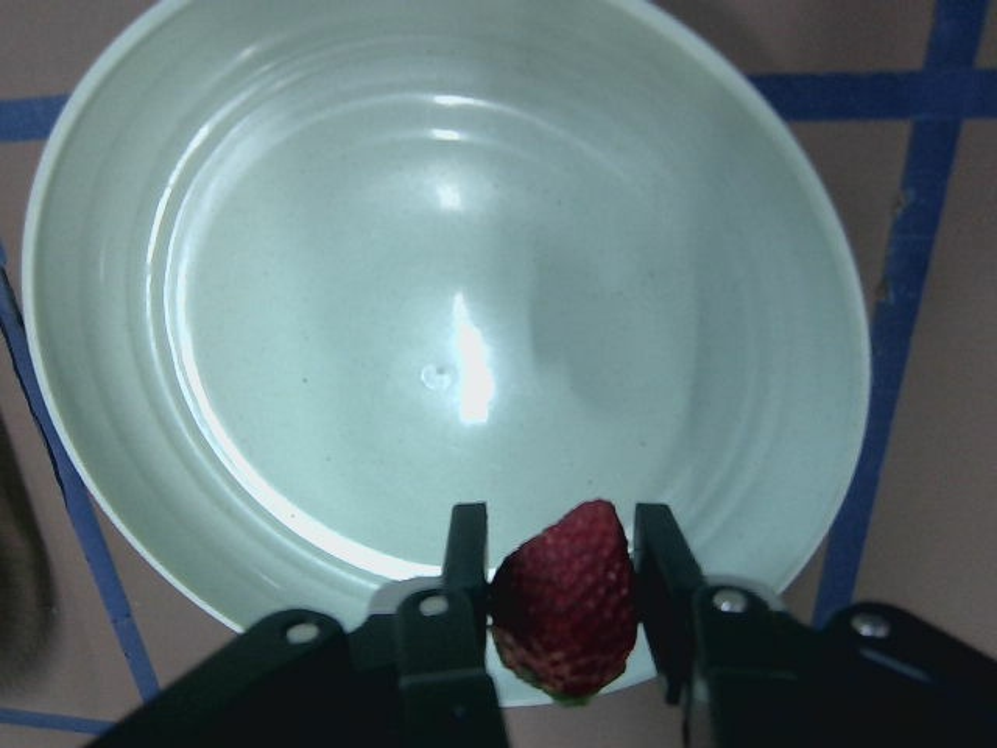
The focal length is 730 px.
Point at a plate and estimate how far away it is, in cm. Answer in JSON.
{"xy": [376, 264], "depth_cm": 18.1}
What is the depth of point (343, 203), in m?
0.174
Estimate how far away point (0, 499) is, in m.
0.243
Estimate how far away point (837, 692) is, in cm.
9.7
